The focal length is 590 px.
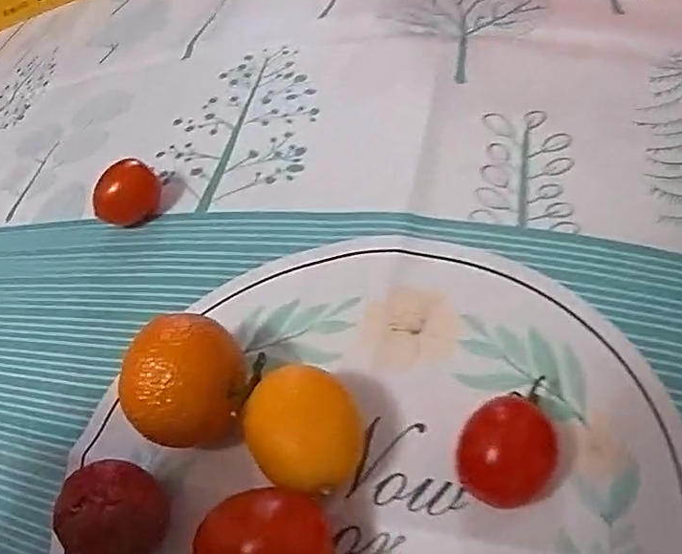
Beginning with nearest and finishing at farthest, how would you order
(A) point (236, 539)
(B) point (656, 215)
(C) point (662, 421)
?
(A) point (236, 539), (C) point (662, 421), (B) point (656, 215)

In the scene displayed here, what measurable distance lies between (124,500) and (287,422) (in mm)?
52

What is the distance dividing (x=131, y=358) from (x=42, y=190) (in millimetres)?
181

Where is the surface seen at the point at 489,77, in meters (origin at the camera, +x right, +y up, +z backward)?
(0.069, 0.098, -0.261)

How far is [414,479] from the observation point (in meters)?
0.154

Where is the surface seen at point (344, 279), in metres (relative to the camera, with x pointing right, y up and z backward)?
(0.001, -0.001, -0.202)

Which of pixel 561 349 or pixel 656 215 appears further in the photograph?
pixel 656 215

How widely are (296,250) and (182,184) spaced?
0.247 ft

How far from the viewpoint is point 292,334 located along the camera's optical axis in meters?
0.193

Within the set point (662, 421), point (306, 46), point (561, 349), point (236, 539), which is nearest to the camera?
point (236, 539)

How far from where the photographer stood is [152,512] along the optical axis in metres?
0.148

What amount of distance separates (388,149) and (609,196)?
0.090 meters

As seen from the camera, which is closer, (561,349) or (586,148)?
(561,349)

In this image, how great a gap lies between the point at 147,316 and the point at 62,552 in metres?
0.093

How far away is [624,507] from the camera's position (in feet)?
0.449

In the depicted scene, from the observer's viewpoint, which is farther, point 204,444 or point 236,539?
point 204,444

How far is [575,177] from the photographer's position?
0.213 meters

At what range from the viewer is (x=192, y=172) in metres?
0.261

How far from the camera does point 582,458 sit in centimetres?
14.8

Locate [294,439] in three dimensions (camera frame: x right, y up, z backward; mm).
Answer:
(-12, -41, -142)

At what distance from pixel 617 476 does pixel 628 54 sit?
220mm

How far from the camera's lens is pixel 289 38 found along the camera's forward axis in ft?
1.050

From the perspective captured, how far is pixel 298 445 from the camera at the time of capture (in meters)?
0.141
